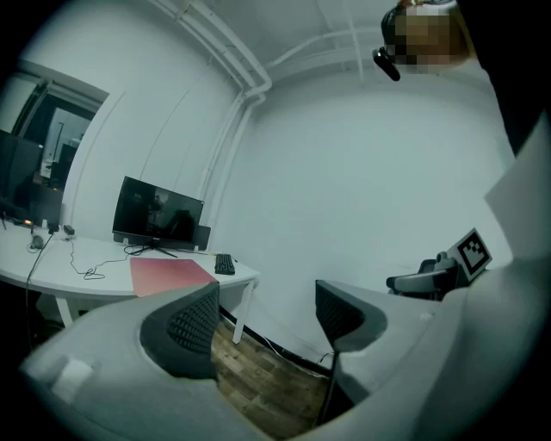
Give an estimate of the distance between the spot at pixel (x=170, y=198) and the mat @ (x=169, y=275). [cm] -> Around 55.6 cm
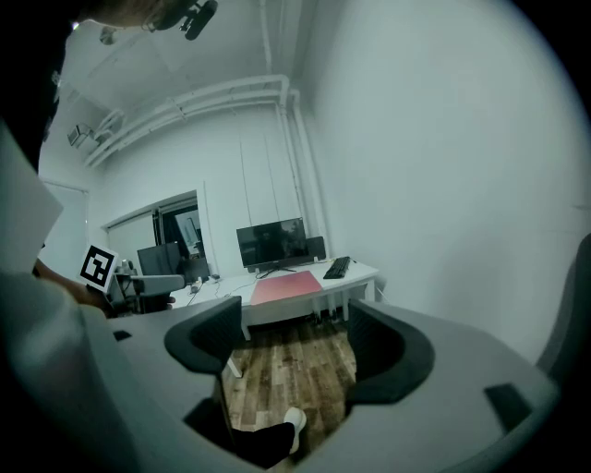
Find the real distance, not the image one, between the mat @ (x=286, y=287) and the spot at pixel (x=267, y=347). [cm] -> Around 91.5 cm
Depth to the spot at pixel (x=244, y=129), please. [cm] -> Around 149.1 cm
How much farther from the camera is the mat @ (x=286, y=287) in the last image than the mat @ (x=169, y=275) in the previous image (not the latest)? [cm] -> 35.4 cm
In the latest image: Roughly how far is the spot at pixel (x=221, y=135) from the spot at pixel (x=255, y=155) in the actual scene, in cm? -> Around 58.0 cm
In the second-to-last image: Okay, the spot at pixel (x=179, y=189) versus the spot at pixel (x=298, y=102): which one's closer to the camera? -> The spot at pixel (x=179, y=189)
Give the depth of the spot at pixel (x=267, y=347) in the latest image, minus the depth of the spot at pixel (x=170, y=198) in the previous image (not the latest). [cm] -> 41.5 cm
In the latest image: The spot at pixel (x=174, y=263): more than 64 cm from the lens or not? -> Yes
